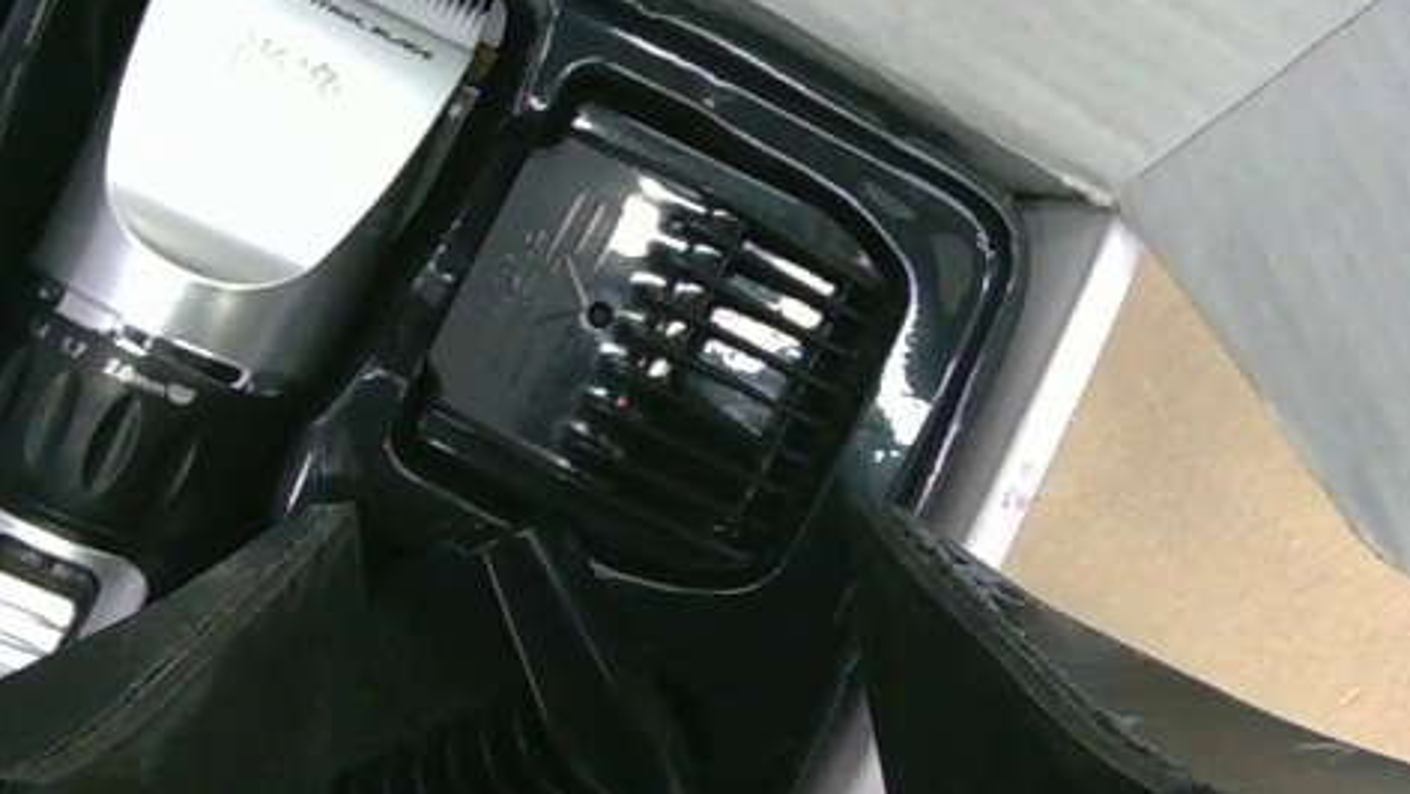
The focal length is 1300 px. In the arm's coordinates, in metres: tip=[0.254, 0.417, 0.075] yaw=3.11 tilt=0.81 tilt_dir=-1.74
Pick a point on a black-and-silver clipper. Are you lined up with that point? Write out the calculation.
Black-and-silver clipper: pixel (309, 34)
Going straight down, the gripper lands at: (592, 534)
Gap right in the image ~ -0.034 m
Gap up in the image ~ 0.061 m
Image right, in the arm's axes = (cos(yaw), sin(yaw)) = (cos(3.11), sin(3.11)) = (-1.000, 0.032)
Image up, in the arm's axes = (-sin(yaw), cos(yaw)) = (-0.032, -1.000)
Move = gap right * image right + gap up * image up = -0.034 * (-1.000, 0.032) + 0.061 * (-0.032, -1.000) = (0.032, -0.062) m
Target = tip + move = (0.254, 0.417) + (0.032, -0.062) = (0.286, 0.355) m
Length of the move = sqrt(0.032**2 + (-0.062)**2) = 0.070 m
Lined up (within 0.02 m)? 0.070 >= 0.02, so no
